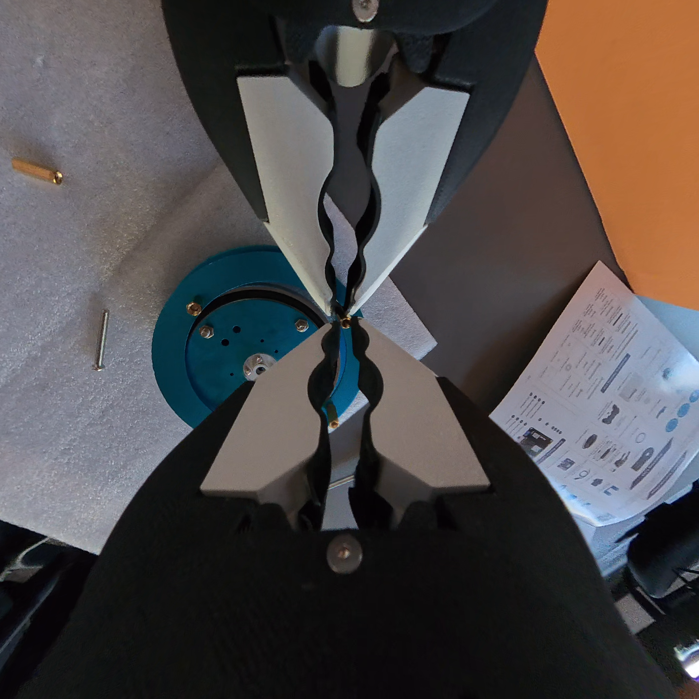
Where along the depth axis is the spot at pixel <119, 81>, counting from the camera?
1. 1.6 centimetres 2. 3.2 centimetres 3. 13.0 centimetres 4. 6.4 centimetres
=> 3.
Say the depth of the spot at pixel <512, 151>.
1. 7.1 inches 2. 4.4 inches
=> 1.
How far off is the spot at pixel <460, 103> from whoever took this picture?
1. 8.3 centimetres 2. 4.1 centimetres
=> 1.
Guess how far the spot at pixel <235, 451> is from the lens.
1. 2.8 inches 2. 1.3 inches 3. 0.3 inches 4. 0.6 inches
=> 1.
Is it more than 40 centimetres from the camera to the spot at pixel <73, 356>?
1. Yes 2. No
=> 2.
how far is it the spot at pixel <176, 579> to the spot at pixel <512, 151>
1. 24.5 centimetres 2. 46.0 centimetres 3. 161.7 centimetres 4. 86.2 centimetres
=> 1.
